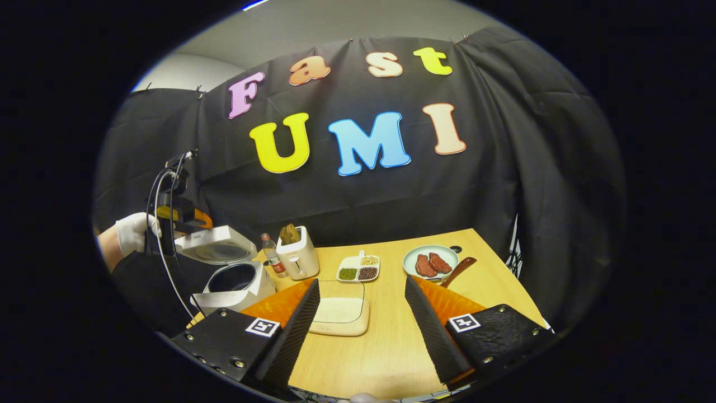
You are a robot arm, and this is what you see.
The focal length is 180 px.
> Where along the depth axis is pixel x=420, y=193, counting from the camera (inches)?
~33.0 in
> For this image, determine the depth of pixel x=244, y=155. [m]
~0.801 m
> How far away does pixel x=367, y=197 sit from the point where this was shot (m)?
~0.865 m
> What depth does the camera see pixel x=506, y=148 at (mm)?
~642 mm
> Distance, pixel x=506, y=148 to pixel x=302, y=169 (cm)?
~104.5 cm
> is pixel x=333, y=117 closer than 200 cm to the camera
yep
